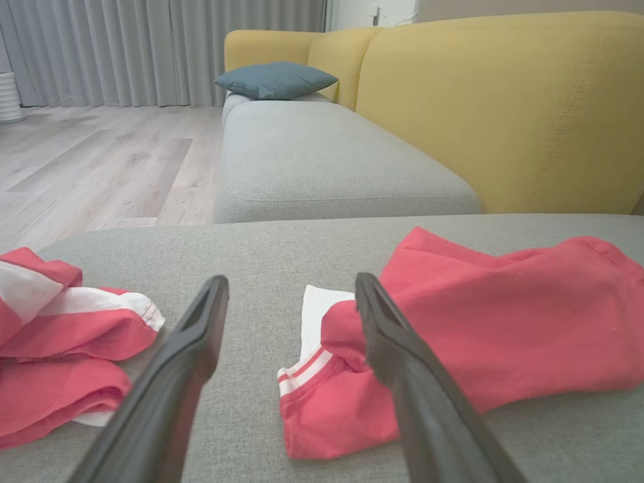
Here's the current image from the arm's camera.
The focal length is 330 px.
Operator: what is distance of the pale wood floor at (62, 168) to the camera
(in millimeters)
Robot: 1596 millimeters
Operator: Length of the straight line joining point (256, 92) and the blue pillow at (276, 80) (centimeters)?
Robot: 12.1 centimeters
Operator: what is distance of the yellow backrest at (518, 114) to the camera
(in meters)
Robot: 0.694 meters
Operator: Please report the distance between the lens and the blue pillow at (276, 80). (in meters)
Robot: 1.595 meters
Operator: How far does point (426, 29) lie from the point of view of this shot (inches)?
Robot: 42.9 inches
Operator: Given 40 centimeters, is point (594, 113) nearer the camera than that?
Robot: no
